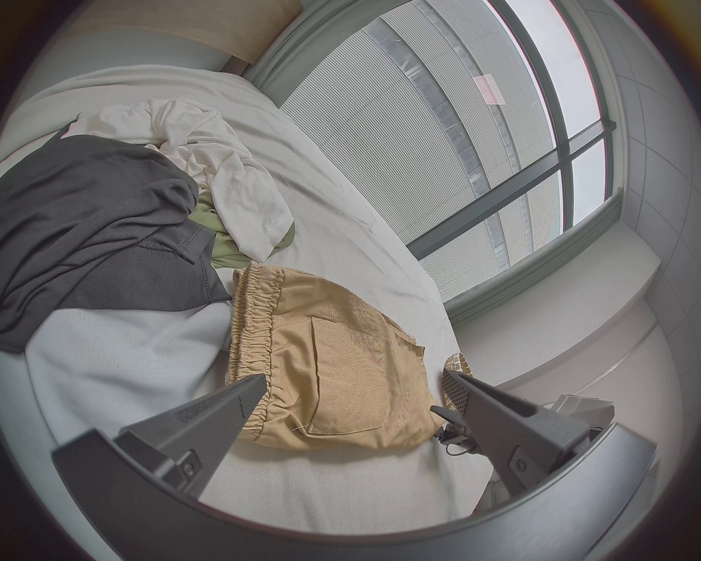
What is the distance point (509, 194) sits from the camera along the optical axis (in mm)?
1023

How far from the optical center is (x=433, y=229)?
4.515 ft

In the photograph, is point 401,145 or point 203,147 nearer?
point 203,147

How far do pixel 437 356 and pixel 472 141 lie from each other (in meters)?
1.298

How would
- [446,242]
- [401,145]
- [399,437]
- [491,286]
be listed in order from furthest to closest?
[491,286] > [446,242] > [401,145] > [399,437]

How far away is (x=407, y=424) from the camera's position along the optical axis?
0.230 metres

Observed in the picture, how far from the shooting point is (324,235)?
1.332ft

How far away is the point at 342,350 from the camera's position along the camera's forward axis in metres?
0.207

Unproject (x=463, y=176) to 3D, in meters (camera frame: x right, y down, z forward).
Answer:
(0.784, -0.719, 1.081)

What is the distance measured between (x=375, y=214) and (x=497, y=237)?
1113mm

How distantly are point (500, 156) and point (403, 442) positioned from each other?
1.649m

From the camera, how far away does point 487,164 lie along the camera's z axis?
1002 millimetres

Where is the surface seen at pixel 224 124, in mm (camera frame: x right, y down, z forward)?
(-185, -230, 195)

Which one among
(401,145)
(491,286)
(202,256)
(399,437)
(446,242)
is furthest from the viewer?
(491,286)

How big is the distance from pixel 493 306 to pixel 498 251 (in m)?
0.631

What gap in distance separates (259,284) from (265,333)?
41 millimetres

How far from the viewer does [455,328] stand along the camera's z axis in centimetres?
187.9

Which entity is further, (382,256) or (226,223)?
(382,256)

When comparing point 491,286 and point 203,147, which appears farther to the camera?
point 491,286

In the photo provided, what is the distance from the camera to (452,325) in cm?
188.6

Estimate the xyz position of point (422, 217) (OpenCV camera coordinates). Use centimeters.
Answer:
(54.4, -46.8, 131.4)

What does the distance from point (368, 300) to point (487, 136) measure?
1.390 meters

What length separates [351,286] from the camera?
0.384m
